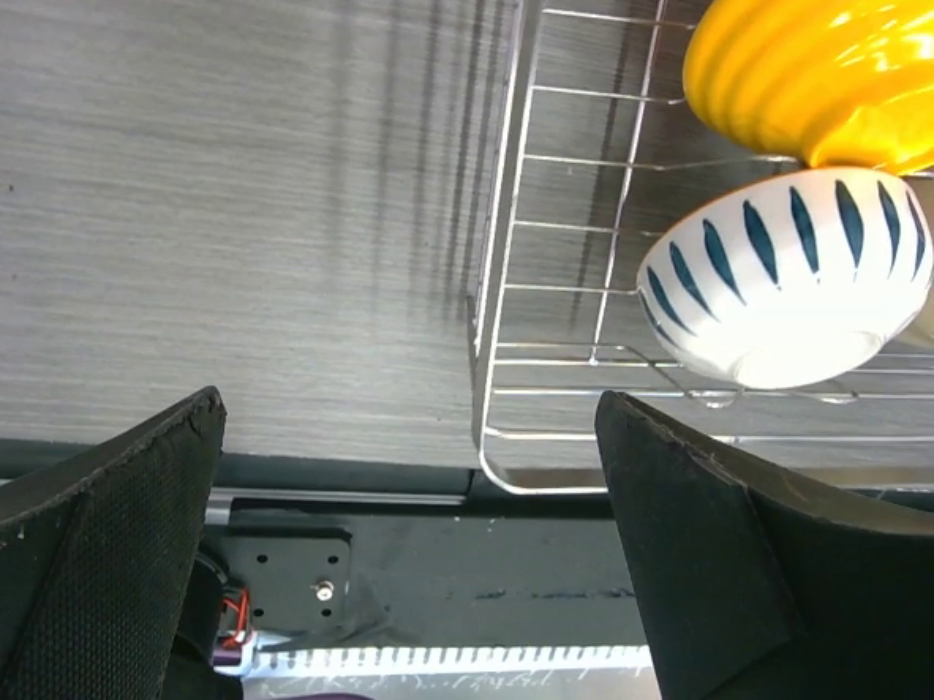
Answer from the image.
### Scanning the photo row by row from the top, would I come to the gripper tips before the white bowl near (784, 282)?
no

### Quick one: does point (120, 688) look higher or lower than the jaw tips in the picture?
lower

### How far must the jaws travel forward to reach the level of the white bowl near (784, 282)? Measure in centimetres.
6.9 cm

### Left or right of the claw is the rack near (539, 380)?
right

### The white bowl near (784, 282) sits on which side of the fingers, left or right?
right

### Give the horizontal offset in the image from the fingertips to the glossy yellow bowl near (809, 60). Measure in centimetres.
12.7 cm to the right

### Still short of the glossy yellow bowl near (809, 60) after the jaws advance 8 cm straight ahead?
yes

